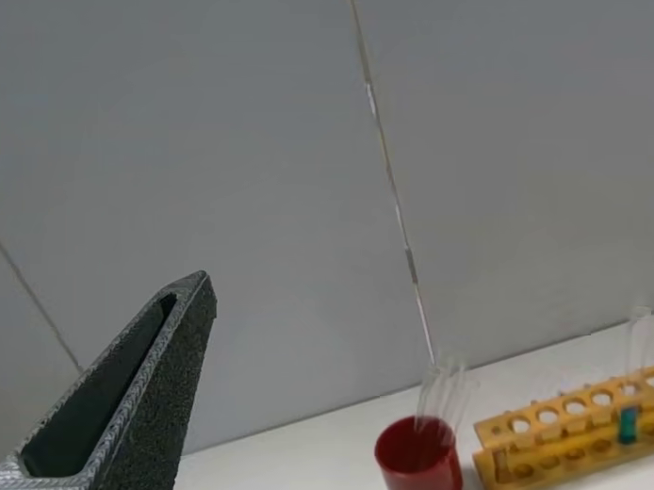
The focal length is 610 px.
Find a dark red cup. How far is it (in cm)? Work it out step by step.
Position in the image: (416, 450)
Opposite edges: (387, 484), (457, 457)
Span in the image = sqrt((457 - 387)**2 + (484 - 457)**2) = 75 px
Actual span ~ 7.3 cm
Depth = focal length * actual span / span in the image = 610 * 7.3 / 75 = 59.4 cm
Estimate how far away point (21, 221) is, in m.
0.614
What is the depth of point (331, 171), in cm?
64.4
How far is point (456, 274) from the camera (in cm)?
73.7
